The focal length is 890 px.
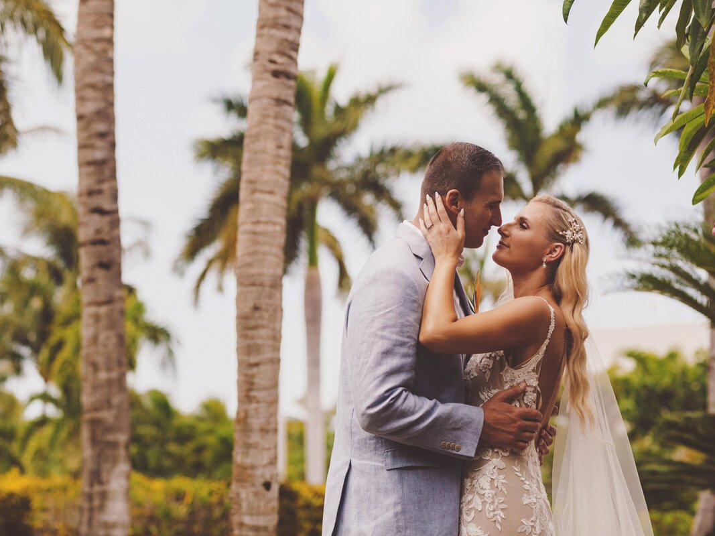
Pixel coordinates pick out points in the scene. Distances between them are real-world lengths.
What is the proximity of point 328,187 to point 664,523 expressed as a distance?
11.1m

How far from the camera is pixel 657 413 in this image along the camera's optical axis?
20.5 m

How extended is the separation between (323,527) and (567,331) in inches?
42.4

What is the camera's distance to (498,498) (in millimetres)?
2883

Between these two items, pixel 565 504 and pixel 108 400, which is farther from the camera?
pixel 108 400

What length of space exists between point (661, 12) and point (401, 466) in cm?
182

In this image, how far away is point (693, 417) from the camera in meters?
8.91

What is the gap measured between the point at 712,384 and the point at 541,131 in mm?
9400

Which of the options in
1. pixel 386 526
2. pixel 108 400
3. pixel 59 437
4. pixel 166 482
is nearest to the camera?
pixel 386 526

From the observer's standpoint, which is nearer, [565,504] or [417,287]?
[417,287]

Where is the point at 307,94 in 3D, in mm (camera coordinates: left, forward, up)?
(1269, 22495, 4377)

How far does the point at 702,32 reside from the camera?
2.89 metres

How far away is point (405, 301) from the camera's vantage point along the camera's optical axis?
2.79m

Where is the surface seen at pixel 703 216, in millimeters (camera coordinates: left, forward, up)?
(-3182, 8147, 471)

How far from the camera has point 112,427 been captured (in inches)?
279

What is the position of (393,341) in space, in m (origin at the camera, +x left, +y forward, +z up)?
(-0.11, 2.70, -0.22)

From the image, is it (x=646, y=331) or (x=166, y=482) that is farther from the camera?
(x=646, y=331)

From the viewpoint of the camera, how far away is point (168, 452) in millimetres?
25043

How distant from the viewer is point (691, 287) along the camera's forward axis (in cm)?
820

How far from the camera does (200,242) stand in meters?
21.5

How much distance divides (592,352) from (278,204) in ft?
12.6

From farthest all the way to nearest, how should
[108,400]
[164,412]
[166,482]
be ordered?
1. [164,412]
2. [166,482]
3. [108,400]

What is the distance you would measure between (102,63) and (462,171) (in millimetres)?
5456
